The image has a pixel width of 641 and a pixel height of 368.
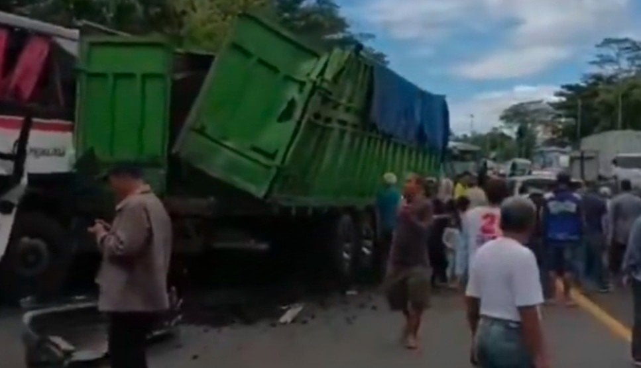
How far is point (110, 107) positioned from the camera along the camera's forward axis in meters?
15.2

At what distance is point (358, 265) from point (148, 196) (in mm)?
11955

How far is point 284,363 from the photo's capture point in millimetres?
12078

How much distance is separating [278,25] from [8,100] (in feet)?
9.50

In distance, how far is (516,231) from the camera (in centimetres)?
682

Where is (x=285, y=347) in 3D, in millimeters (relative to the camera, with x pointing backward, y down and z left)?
(-13125, 1449, 312)

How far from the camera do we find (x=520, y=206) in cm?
688

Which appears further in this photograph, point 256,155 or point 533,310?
point 256,155

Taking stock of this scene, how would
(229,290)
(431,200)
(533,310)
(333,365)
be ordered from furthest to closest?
(229,290) > (431,200) > (333,365) > (533,310)

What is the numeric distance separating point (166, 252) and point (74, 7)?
25254mm

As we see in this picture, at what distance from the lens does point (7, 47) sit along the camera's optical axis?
14820mm

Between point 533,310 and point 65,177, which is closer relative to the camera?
point 533,310

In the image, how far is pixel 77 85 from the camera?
15.4 meters

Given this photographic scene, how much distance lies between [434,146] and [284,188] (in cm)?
1038

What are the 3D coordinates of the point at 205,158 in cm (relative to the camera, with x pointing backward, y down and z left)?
(-1495, -26, 116)

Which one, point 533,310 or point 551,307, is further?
point 551,307

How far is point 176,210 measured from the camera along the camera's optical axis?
1515cm

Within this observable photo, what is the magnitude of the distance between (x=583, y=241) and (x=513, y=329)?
37.5ft

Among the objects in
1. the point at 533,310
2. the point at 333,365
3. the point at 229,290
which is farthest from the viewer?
the point at 229,290

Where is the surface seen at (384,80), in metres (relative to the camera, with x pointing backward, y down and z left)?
(-19.80, -1.39, -0.86)

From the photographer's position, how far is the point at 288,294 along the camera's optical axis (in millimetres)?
17766

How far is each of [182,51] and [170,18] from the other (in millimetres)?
19336

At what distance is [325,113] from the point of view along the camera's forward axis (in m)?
16.5
